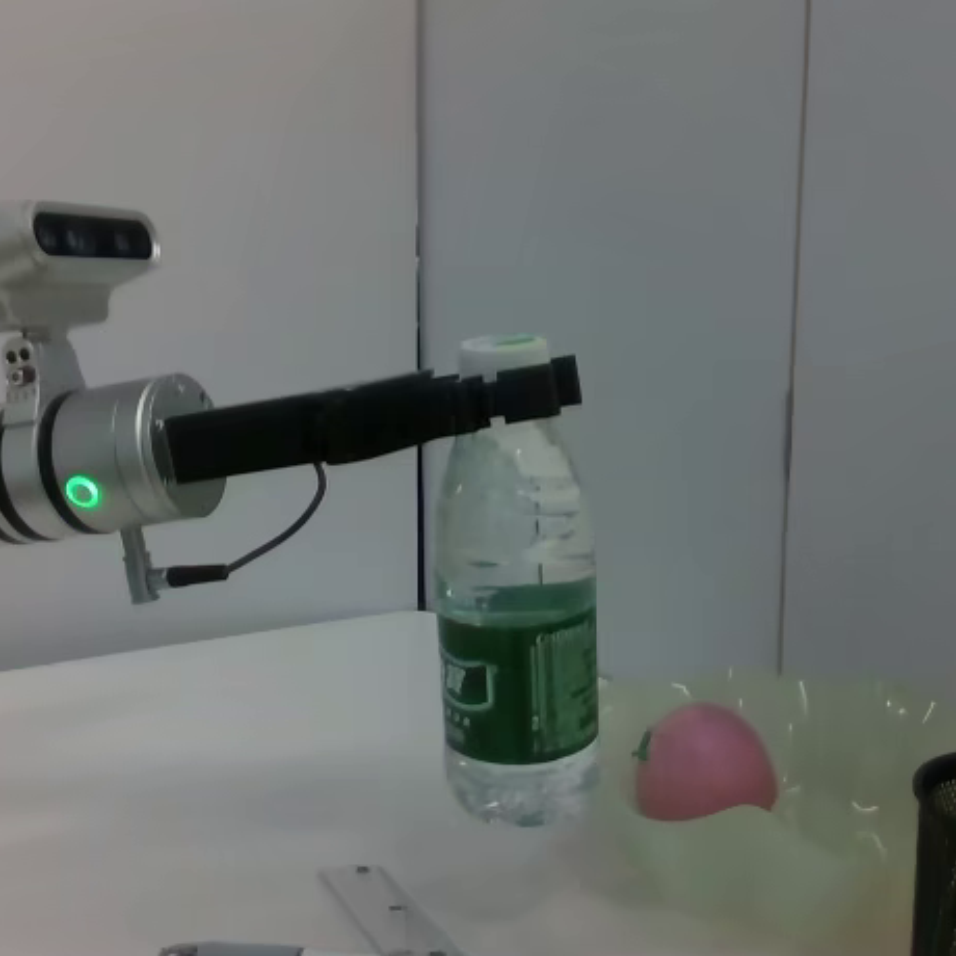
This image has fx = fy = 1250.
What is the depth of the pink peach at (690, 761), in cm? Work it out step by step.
Physical size: about 5.8 cm
Edges: (643, 761), (769, 761)
Apparent size = 769 - 643 = 126 px
Depth = focal length * physical size / apparent size = 1250 * 5.8 / 126 = 57.5 cm
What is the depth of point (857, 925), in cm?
49.0
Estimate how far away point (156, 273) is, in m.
0.910
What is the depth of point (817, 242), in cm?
66.4
